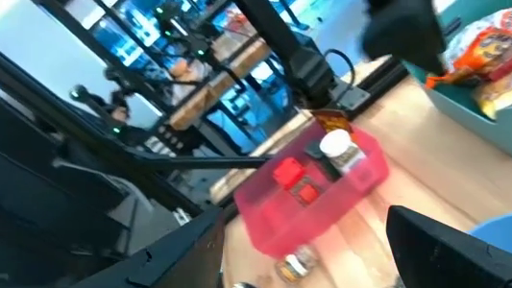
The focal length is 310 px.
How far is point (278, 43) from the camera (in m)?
0.539
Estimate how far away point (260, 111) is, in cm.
293.1
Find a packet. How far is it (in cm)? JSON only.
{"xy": [486, 37], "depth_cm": 40.4}
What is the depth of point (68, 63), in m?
3.817
